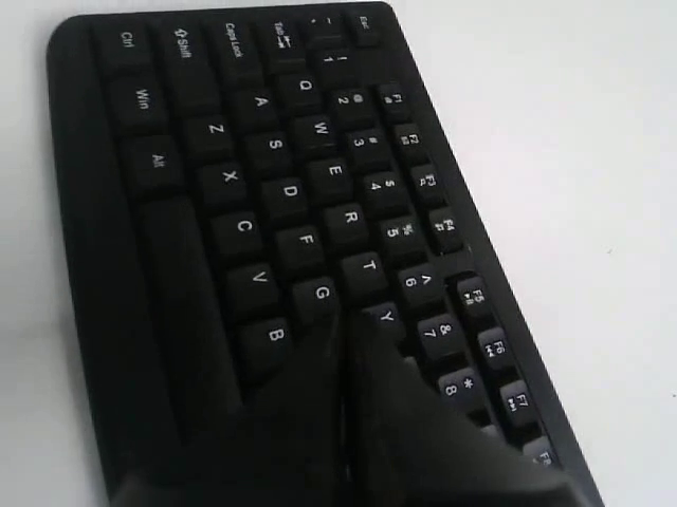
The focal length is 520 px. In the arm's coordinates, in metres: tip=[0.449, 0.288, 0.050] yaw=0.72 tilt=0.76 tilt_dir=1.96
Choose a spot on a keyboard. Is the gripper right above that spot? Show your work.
Keyboard: pixel (259, 176)
Going straight down, the gripper lands at: (282, 393)
Gap right in the image ≈ -0.015 m
Gap up in the image ≈ 0.071 m
Image right, in the arm's axes = (cos(yaw), sin(yaw)) = (cos(0.72), sin(0.72)) = (0.752, 0.659)
Image up, in the arm's axes = (-sin(yaw), cos(yaw)) = (-0.659, 0.752)
Move = gap right * image right + gap up * image up = -0.015 * (0.752, 0.659) + 0.071 * (-0.659, 0.752) = (-0.058, 0.044) m
Target = tip + move = (0.449, 0.288) + (-0.058, 0.044) = (0.391, 0.332) m
Distance to move = sqrt((-0.058)^2 + 0.044^2) = 0.073 m
Lined up (within 0.02 m)? 0.073 >= 0.02, so no
